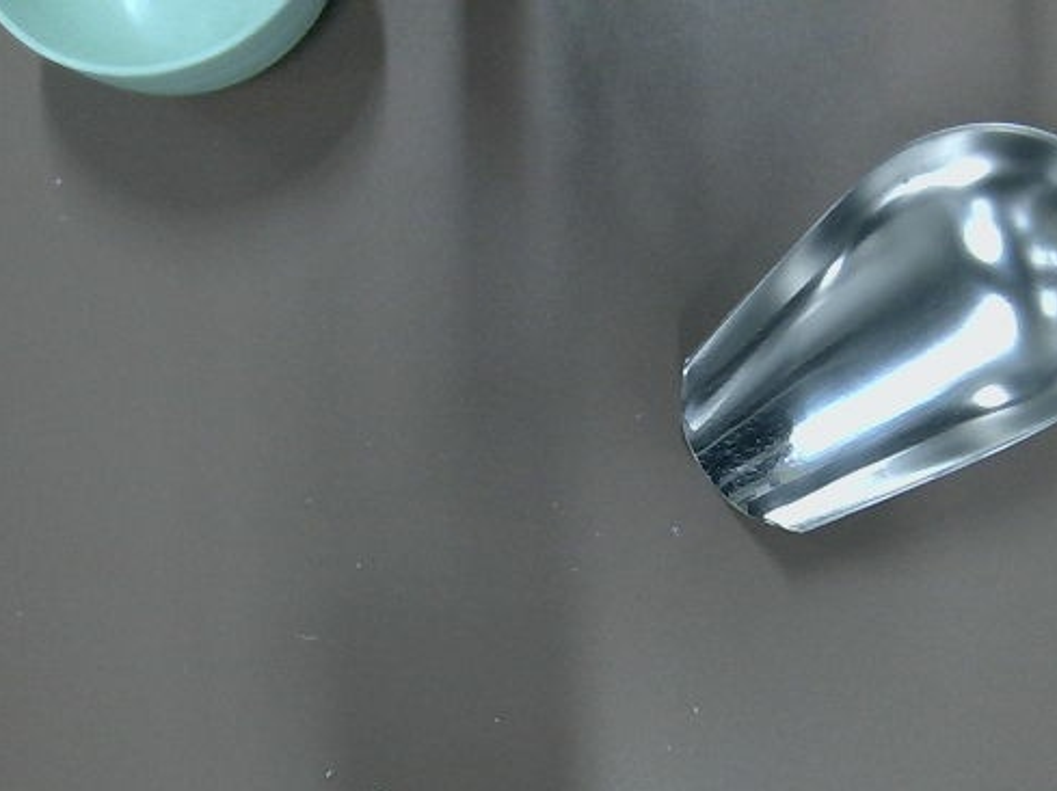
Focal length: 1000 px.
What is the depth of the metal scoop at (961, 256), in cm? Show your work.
Physical span ≈ 10.0 cm
Endpoints: (910, 145), (1042, 429)
Span in pixels = √((1042 − 910)² + (429 − 145)²) = 313 px
Distance from the camera = focal length × physical span ÷ span in pixels = 1000 × 10.0 ÷ 313 = 31.9 cm
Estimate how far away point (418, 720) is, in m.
0.363
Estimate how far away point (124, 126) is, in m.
0.384
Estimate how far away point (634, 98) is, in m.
0.365
